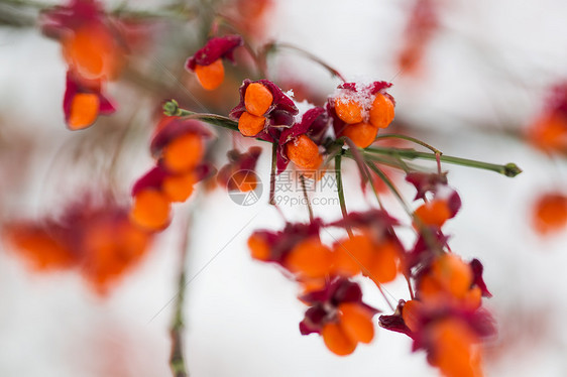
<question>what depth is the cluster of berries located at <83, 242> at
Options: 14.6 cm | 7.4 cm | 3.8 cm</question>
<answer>14.6 cm</answer>
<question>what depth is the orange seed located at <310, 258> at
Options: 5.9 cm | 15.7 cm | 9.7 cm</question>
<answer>9.7 cm</answer>
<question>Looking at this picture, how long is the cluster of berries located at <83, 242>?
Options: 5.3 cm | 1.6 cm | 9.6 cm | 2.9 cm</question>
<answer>2.9 cm</answer>
